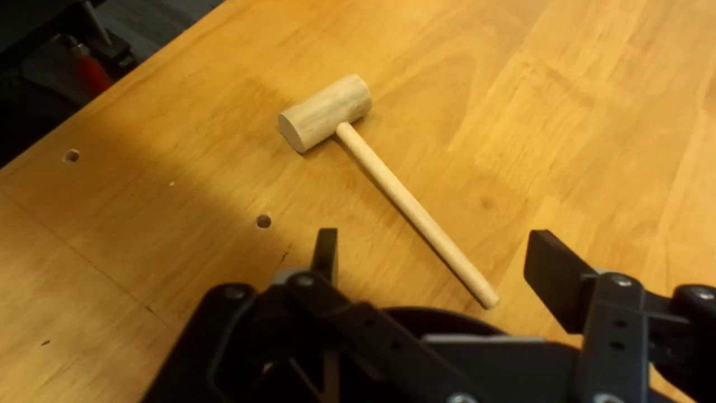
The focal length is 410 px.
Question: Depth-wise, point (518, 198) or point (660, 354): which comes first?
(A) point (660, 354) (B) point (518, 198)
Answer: (A) point (660, 354)

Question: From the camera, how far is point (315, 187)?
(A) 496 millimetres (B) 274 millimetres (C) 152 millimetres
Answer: (B) 274 millimetres

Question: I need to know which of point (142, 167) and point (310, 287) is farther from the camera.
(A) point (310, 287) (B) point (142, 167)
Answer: (B) point (142, 167)

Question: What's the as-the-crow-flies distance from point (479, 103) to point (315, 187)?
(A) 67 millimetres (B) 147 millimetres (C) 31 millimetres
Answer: (B) 147 millimetres

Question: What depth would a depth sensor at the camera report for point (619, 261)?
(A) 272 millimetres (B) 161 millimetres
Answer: (A) 272 millimetres

